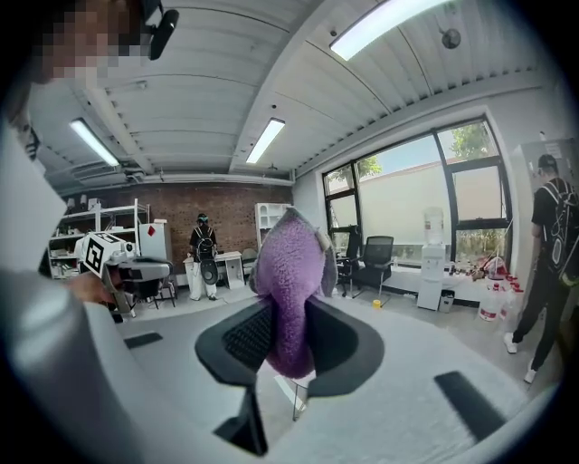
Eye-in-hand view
The range from the camera to the point at [292, 146] is 2.64 m.
From the point at [210, 301] to the point at [232, 216] it is 2.11 m.
Relative to the camera, the point at [363, 212] sits at a depth of 2.72 m.
Relative to the camera, the point at [210, 301] sits at a depth of 2.18 m.
